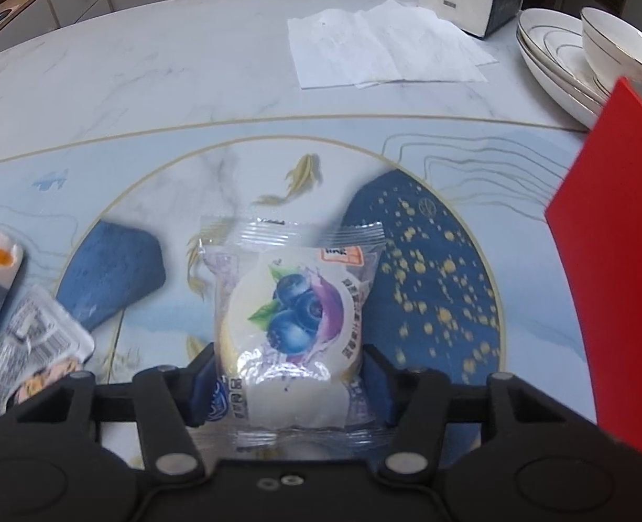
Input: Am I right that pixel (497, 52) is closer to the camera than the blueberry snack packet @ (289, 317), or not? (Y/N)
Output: N
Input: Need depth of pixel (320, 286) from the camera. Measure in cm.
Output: 13.2 centimeters
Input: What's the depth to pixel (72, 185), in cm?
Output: 24.0 centimeters
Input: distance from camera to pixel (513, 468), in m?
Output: 0.052 meters
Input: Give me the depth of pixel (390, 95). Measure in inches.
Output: 11.2 inches
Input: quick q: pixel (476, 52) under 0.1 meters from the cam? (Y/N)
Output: N
